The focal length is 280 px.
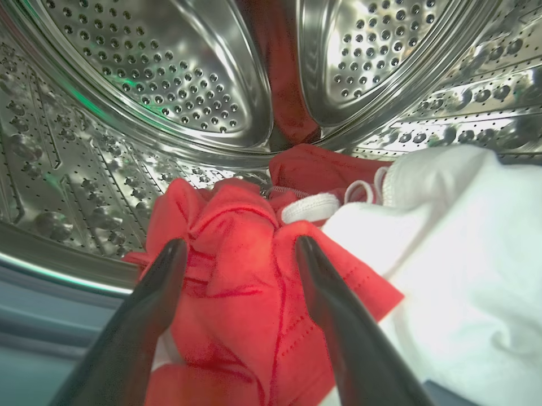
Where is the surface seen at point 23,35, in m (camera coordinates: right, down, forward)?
(-0.264, -0.181, 0.270)

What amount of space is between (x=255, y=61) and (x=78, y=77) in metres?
0.214

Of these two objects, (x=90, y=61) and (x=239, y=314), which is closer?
(x=239, y=314)

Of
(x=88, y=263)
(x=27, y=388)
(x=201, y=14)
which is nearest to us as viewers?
(x=27, y=388)

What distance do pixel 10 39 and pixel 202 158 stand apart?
23.8 cm

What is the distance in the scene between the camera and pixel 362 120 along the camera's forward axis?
370mm

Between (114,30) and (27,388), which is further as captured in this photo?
(114,30)

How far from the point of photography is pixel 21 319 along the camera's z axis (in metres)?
0.095

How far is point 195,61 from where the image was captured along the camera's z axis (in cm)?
32.5

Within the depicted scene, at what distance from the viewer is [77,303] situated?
0.368 ft

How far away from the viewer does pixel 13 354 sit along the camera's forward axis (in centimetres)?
8.6

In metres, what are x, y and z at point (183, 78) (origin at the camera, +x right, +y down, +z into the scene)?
(-0.107, -0.153, 0.335)

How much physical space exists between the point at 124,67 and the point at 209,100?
10.7 cm

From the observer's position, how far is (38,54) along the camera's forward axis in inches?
11.09

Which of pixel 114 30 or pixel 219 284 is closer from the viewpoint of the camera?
pixel 219 284

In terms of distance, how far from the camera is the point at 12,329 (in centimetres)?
9.1

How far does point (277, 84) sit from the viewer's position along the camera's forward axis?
350 millimetres

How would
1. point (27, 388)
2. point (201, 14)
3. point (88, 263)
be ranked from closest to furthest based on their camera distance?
point (27, 388) → point (88, 263) → point (201, 14)

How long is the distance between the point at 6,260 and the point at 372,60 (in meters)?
0.384

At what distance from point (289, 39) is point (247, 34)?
0.048m

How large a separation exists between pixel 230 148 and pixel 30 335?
1.086 ft

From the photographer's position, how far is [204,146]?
381 mm

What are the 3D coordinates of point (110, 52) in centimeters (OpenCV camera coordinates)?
(-18.8, -17.8, 31.2)
